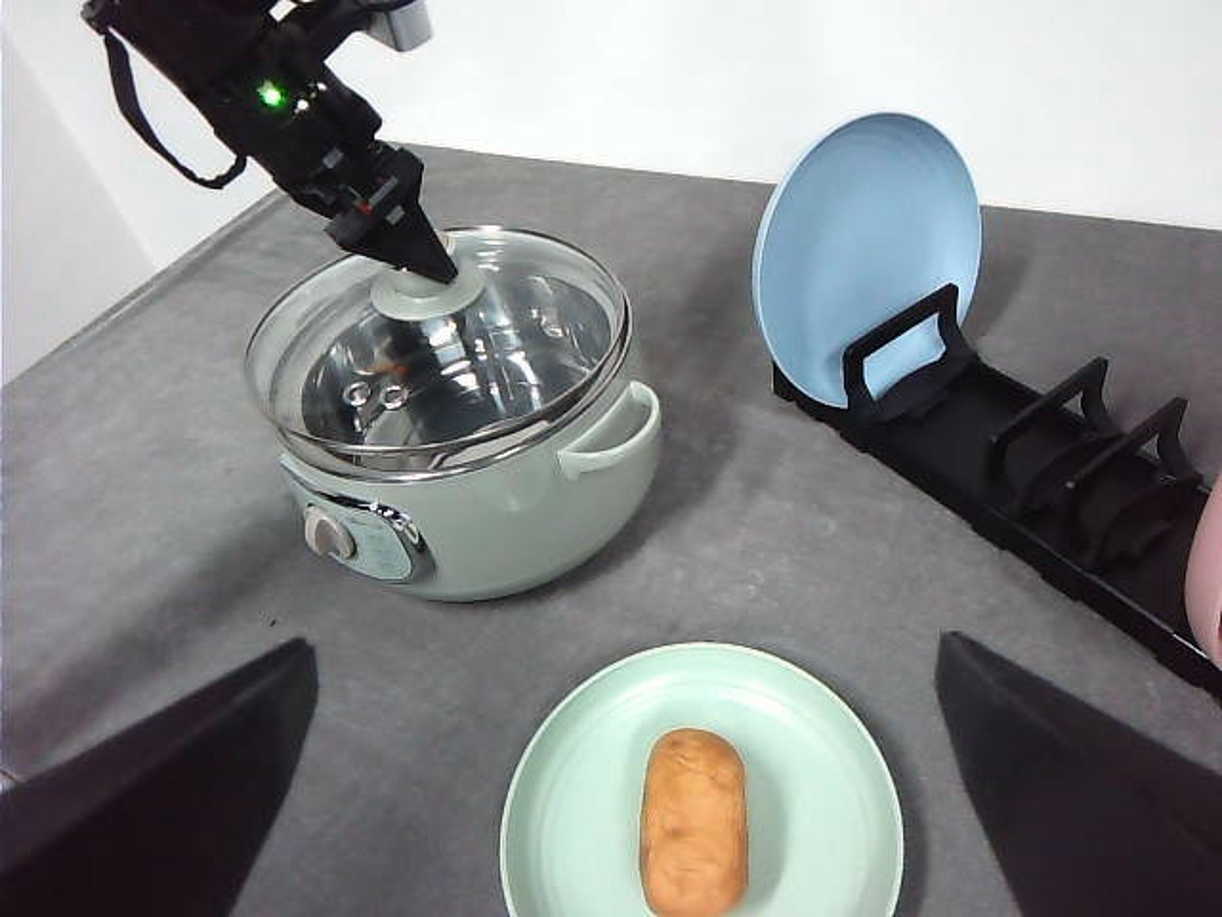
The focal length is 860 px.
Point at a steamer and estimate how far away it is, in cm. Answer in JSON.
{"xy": [468, 488], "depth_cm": 48.4}
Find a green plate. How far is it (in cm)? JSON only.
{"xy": [821, 784], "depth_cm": 45.3}
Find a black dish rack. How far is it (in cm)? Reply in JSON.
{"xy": [1033, 488], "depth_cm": 54.3}
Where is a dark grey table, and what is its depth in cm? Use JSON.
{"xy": [800, 553], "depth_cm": 56.9}
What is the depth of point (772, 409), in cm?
66.6
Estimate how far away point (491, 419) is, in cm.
62.1
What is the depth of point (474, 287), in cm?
54.1
